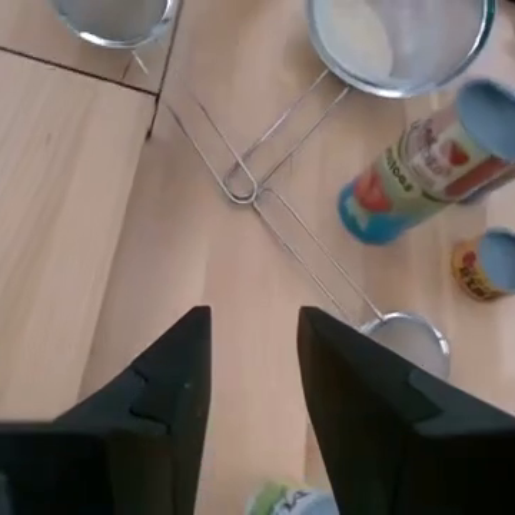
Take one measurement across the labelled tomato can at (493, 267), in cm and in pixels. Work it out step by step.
Real size ≈ 6.0 cm
Edge pixels: (486, 231), (500, 296)
Size in the image = √((500 - 486)² + (296 - 231)²) = 66 px
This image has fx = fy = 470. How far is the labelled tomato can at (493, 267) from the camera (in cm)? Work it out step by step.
Distance = focal length × real size / size in the image = 470 × 6.0 / 66 = 42.7 cm
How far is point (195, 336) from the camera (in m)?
0.088
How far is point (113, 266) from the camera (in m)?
0.355
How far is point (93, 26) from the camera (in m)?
0.401
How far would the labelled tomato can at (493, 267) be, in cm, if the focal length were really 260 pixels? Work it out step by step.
Distance = focal length × real size / size in the image = 260 × 6.0 / 66 = 23.6 cm
